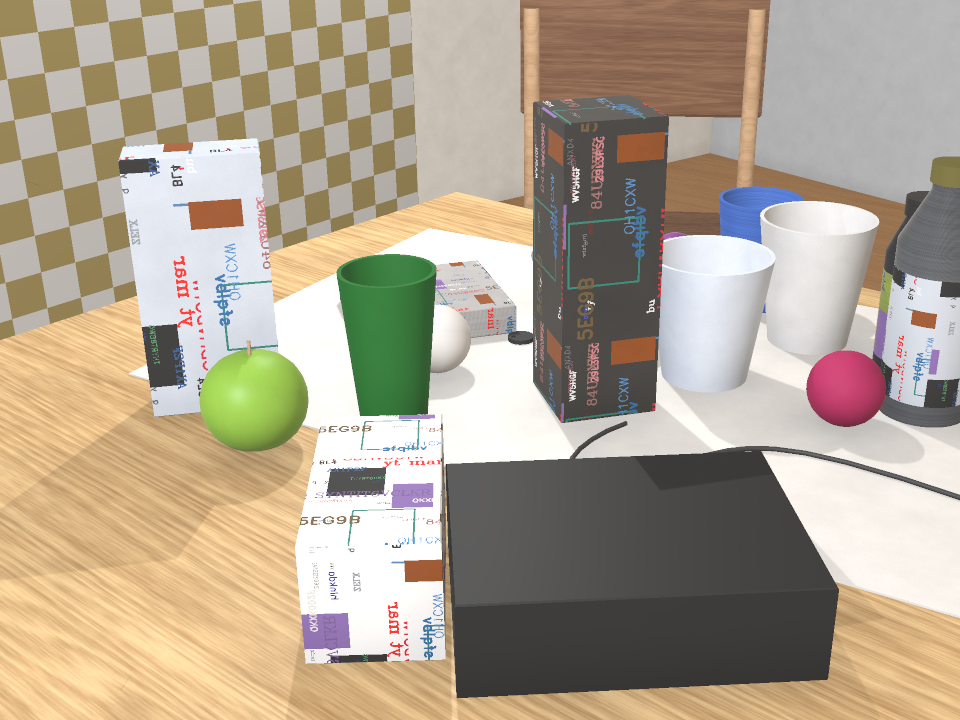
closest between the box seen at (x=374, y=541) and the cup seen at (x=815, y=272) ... box
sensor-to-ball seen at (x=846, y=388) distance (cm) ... 80.0
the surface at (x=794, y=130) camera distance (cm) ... 405.1
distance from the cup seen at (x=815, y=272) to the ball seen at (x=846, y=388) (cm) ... 13.5
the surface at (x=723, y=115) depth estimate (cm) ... 210.0
